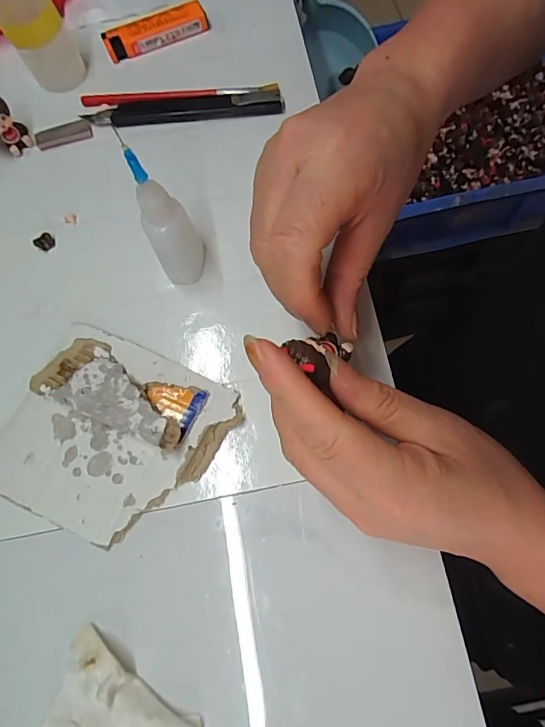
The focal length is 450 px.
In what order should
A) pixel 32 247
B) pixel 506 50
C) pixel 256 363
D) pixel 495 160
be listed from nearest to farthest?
pixel 256 363 → pixel 506 50 → pixel 32 247 → pixel 495 160

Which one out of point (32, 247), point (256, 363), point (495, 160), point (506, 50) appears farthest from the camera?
point (495, 160)

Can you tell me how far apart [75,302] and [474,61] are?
0.266 m

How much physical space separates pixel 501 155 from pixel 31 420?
2.498ft

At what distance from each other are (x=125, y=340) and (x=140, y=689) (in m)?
0.181

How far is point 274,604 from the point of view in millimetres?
223

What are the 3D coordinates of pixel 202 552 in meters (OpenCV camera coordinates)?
(-0.035, 0.100, 0.236)

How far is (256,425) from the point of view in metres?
0.255

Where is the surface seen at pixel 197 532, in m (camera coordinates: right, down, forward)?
(-0.038, 0.090, 0.240)

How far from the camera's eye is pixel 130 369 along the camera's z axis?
271 millimetres

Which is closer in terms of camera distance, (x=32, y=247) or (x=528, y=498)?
(x=528, y=498)

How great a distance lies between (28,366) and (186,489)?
12.1 centimetres

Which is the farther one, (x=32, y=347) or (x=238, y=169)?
(x=238, y=169)

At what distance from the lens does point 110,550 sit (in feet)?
0.790

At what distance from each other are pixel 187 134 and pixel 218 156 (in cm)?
3.2

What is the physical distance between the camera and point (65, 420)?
0.870ft

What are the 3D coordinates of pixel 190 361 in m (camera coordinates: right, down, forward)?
(-0.047, 0.000, 0.273)

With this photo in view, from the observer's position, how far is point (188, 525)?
9.50 inches

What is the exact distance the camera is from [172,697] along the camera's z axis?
0.696 ft

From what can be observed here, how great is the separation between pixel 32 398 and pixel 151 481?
8.8 cm

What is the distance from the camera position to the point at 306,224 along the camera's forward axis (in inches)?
6.53

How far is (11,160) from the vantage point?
341 millimetres
